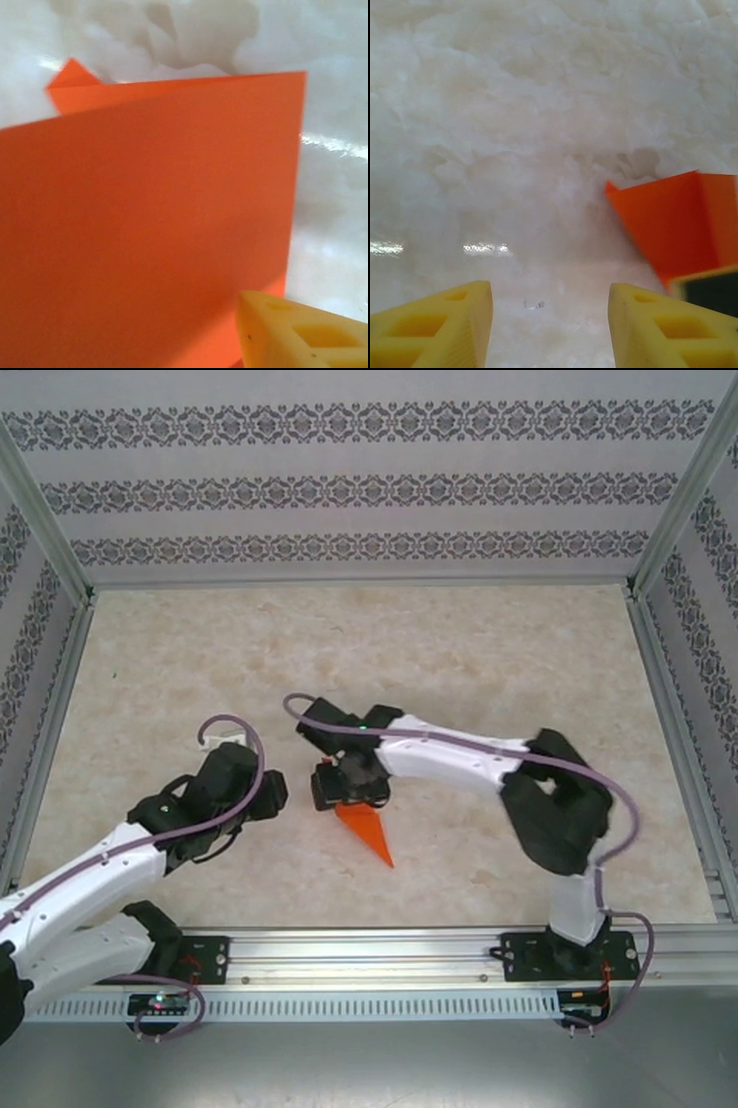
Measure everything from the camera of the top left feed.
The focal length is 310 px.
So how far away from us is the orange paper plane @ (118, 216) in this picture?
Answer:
6.4 cm
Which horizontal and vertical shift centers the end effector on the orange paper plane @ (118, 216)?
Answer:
Left: 0.7 cm and up: 3.9 cm
